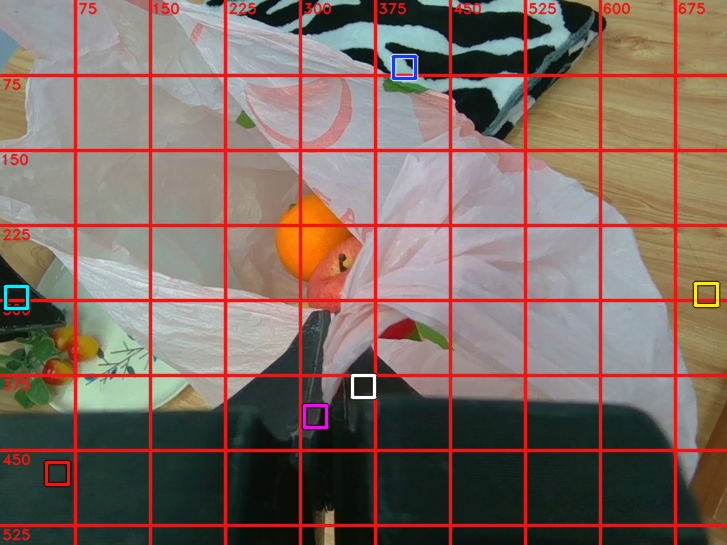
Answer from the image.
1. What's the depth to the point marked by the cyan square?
Approximately 37.8 cm
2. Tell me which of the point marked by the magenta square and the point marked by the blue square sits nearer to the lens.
The point marked by the magenta square
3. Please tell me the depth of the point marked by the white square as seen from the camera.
Approximately 9.0 cm
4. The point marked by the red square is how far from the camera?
Approximately 3.0 cm
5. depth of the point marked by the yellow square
Approximately 38.9 cm
